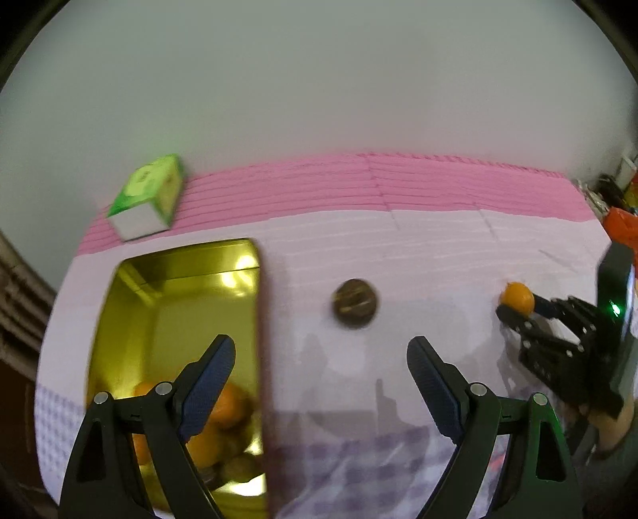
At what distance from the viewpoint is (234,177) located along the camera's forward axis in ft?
1.164

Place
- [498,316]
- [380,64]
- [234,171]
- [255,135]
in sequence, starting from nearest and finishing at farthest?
[498,316] → [380,64] → [255,135] → [234,171]

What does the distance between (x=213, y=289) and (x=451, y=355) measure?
23.9cm

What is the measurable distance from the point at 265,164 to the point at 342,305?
28.3cm

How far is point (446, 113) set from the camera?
1.026 ft

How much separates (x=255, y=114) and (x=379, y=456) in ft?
1.409

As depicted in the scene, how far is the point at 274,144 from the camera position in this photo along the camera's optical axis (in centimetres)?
34.9

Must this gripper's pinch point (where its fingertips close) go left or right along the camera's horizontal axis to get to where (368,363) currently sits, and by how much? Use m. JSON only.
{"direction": "right", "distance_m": 0.040}

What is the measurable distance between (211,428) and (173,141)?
39.8 cm

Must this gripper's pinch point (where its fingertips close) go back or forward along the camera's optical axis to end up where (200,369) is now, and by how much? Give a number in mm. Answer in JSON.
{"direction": "back", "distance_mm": 52}

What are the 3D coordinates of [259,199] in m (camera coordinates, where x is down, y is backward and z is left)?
(-0.097, -0.319, 0.083)

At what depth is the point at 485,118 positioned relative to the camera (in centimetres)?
30.9

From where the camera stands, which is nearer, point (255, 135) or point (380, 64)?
point (380, 64)

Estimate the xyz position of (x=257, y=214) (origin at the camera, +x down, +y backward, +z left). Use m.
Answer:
(-0.072, -0.302, 0.080)

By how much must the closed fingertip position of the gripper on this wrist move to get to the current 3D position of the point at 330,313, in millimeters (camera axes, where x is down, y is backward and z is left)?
(4, -89, -9)

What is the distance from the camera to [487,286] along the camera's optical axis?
22.6 cm

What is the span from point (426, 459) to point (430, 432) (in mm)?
24

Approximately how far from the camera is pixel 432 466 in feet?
0.435

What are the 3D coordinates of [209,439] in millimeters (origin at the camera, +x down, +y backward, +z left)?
(117, -128, 76)

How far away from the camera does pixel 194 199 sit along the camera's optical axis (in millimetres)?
334

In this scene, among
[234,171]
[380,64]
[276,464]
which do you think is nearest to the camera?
[276,464]

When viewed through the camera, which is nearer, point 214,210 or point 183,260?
point 183,260

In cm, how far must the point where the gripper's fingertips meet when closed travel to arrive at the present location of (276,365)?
8.5

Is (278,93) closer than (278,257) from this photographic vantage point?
No

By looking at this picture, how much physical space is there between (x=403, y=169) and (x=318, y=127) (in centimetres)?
14.8

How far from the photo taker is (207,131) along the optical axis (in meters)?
0.310

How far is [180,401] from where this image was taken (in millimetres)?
62
